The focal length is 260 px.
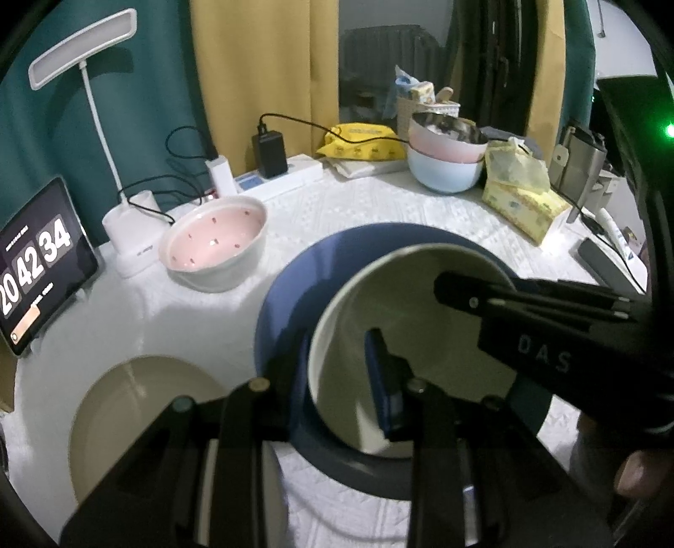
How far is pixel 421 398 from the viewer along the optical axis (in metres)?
0.070

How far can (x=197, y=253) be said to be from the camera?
0.907 ft

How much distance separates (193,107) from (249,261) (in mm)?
305

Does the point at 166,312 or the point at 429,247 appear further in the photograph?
the point at 166,312

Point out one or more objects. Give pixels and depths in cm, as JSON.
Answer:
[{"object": "blue plate", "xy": [337, 261], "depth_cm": 17.7}, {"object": "cream bowl", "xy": [421, 358], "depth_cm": 15.6}, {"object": "pink-lined bowl", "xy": [215, 249], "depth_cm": 29.2}]

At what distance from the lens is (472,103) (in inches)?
32.08

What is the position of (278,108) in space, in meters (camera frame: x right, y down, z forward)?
(-0.090, -0.260, 0.345)

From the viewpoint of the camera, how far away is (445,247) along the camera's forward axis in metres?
0.134

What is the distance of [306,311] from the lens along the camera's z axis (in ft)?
0.539

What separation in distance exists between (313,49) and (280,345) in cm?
41.4

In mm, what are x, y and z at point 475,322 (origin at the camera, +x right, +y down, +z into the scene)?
(85, 31, 139)

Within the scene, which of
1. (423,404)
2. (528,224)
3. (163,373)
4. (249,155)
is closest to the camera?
(423,404)

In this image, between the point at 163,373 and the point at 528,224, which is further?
the point at 528,224

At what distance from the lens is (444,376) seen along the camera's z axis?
0.145m

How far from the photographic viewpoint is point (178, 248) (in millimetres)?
251

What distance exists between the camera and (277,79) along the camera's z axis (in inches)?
11.99

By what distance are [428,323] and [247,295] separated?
0.577 feet

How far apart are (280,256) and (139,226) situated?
22.3 cm
